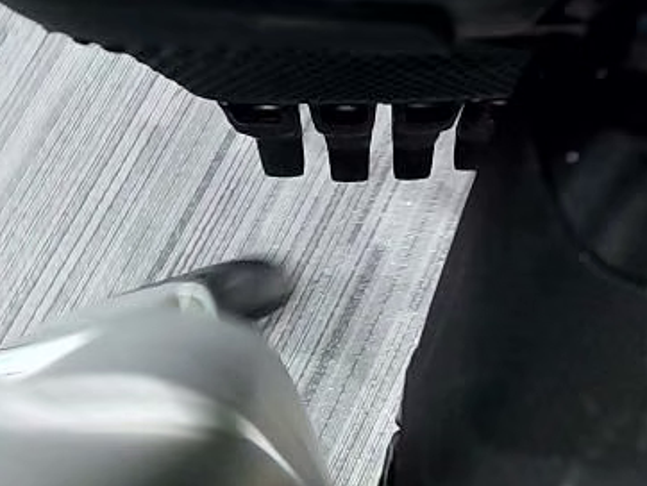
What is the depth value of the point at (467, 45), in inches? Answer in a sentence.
From where the picture was taken, the point at (467, 45) is about 2.3 in away.
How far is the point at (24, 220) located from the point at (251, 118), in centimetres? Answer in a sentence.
The point at (24, 220) and the point at (251, 118) sit about 59.1 cm from each other.
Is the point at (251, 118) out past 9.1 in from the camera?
No
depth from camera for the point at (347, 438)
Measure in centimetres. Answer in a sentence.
The point at (347, 438) is at a depth of 57.9 cm.
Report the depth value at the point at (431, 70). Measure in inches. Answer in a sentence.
The distance between the lens and the point at (431, 70) is 2.7 in.
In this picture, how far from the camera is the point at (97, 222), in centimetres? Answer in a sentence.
From the viewpoint of this photo, the point at (97, 222) is 63.0 cm away.
